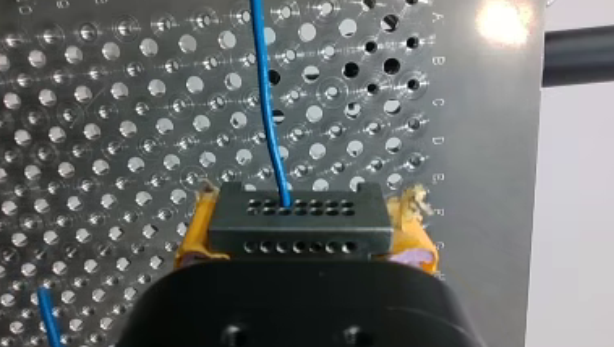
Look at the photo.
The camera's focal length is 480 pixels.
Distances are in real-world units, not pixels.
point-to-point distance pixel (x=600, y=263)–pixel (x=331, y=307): 27 centimeters.
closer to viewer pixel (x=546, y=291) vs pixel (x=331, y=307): Pixel (x=331, y=307).
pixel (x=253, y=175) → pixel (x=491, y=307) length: 16 centimeters.
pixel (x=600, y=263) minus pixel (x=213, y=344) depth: 22 centimeters.
